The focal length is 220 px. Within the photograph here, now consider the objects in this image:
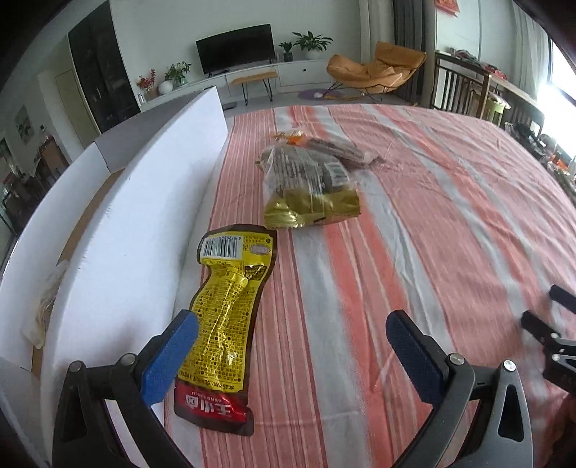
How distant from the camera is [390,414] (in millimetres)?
101

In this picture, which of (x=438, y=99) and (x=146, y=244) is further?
(x=438, y=99)

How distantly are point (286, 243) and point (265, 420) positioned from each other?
0.463 feet

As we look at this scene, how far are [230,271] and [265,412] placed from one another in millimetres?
106

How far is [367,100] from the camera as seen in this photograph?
179.0cm

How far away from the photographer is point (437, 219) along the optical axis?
0.622 feet

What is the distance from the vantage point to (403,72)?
133.5 centimetres

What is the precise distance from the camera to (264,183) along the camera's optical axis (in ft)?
0.57

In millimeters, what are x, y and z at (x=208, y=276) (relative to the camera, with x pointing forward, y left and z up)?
(169, 67, -24)

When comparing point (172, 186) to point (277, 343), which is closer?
point (277, 343)

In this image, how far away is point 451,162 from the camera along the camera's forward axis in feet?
0.82

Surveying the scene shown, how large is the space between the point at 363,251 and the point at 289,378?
11.4 centimetres

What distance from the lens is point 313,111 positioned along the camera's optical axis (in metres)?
0.37

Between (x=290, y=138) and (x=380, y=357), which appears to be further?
(x=290, y=138)

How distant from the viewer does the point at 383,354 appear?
0.13 m

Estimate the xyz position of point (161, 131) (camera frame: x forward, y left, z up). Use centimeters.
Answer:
(16.6, 12.5, 11.1)

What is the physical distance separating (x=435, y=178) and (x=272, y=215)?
218 millimetres

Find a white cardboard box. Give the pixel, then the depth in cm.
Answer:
(137,244), 13.1 cm
